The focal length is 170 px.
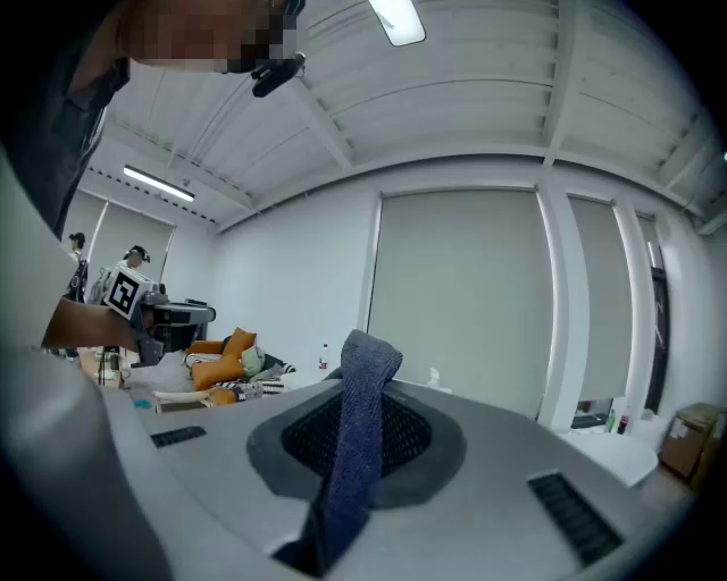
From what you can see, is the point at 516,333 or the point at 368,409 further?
the point at 516,333

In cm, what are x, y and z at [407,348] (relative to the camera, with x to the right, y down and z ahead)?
(36.3, 46.3, 136.2)

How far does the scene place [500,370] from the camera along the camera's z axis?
102.4 centimetres

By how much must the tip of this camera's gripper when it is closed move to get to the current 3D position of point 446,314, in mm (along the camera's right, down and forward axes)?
(669, 120, 1171)

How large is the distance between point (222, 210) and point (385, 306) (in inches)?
141.36

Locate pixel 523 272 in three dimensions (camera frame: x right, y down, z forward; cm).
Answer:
(125.6, -15.9, 106.1)

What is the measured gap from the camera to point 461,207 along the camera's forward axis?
1350mm

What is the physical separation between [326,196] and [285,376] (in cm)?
188.5

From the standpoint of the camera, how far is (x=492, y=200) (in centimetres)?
123.2

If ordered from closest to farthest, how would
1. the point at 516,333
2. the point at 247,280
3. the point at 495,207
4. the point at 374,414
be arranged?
the point at 374,414 → the point at 516,333 → the point at 495,207 → the point at 247,280

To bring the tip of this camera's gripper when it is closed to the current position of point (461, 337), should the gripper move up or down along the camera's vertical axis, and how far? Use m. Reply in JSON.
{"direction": "down", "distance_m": 0.290}

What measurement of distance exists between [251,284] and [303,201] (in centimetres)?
135.8

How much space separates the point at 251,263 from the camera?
2308 millimetres

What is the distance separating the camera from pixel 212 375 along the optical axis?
120.6 cm

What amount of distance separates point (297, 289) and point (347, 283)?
616 millimetres

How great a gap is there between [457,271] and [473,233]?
0.380 meters

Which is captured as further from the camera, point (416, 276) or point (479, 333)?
point (416, 276)

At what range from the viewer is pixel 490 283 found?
3.835 ft

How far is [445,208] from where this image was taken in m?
1.414

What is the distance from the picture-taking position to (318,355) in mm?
1493

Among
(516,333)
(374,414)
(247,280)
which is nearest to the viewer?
(374,414)

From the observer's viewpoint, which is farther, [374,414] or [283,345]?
[283,345]

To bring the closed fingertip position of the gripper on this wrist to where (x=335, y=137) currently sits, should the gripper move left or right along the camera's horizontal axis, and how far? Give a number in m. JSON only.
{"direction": "left", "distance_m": 0.240}

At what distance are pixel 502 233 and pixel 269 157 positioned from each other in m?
2.513

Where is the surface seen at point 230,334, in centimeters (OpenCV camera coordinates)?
(-211.1, 65.2, 229.1)

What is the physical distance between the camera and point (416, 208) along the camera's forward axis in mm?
1542

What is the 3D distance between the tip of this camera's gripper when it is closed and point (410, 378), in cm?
141.5
